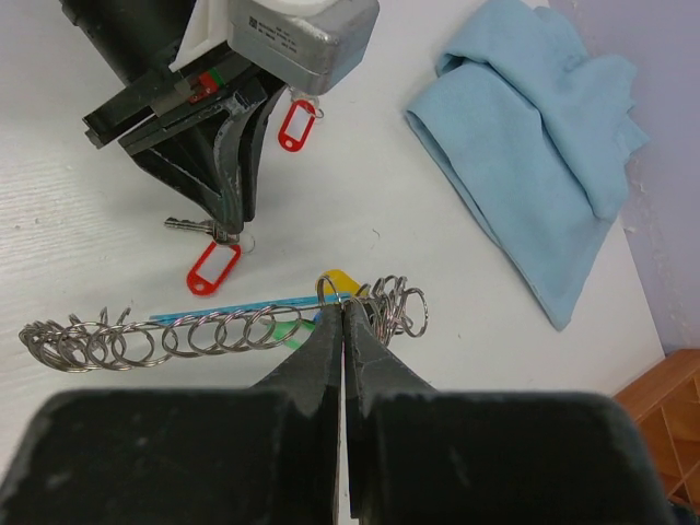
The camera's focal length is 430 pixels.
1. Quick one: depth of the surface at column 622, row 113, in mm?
515 mm
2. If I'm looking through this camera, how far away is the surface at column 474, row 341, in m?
0.407 m
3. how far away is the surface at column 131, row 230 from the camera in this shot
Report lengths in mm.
280 mm
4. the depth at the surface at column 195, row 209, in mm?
302 mm
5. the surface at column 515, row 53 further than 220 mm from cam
yes
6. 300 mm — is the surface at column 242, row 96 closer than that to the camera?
yes
